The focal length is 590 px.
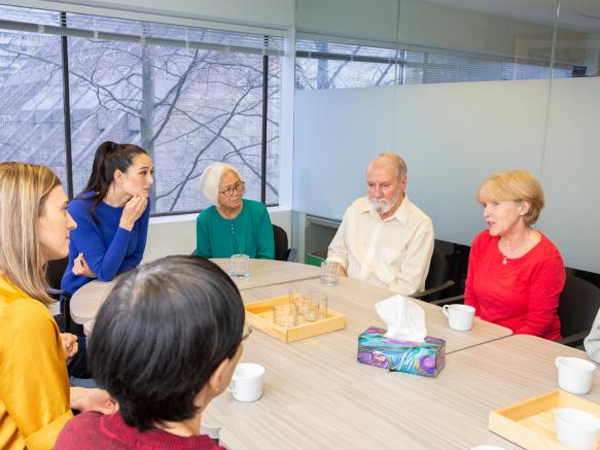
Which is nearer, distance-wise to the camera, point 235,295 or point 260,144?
point 235,295

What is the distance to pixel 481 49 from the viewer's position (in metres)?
3.70

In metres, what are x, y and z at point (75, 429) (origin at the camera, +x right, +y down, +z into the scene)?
(-0.35, 0.32, 0.91)

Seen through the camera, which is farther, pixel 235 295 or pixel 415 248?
pixel 415 248

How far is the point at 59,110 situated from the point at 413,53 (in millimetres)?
2505

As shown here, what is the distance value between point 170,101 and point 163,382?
4.00 meters

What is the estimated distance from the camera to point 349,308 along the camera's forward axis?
2.32m

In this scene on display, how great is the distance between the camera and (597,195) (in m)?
3.22

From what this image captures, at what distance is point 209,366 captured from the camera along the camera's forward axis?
873mm

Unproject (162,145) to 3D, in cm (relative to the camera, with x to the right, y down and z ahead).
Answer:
(-108, -62, 460)

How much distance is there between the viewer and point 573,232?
3.33 m

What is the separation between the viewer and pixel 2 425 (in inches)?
50.6

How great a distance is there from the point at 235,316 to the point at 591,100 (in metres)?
2.94

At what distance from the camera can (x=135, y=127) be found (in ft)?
14.6

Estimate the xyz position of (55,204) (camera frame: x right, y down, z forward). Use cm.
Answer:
(-63, -5, 149)

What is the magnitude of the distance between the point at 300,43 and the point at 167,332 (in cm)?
454

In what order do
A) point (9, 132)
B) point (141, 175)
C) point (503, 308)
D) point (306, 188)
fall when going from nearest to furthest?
point (503, 308), point (141, 175), point (9, 132), point (306, 188)

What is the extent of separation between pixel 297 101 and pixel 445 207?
1795 mm

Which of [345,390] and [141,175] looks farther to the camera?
[141,175]

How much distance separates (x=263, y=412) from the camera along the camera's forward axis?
1.45 meters

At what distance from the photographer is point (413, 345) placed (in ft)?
5.60

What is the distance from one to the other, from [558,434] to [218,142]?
3.99 m

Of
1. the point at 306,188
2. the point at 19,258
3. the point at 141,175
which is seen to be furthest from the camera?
the point at 306,188
